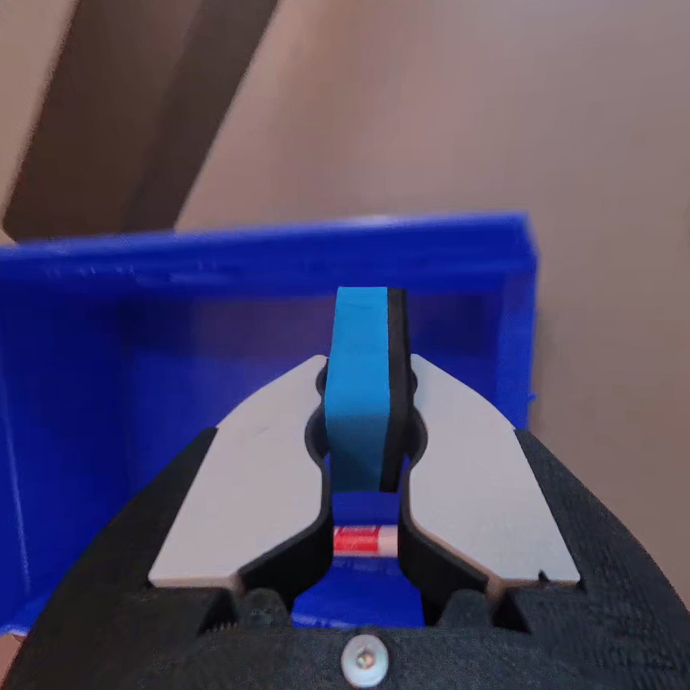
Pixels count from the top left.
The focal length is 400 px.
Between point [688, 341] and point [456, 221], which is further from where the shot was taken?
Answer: point [688, 341]
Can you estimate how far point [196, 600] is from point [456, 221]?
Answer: 0.128 m
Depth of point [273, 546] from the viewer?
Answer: 0.065 m
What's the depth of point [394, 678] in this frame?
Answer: 0.044 m
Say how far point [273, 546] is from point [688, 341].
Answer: 0.241 m
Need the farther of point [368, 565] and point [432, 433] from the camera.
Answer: point [368, 565]
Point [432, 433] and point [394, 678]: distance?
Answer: 0.053 m
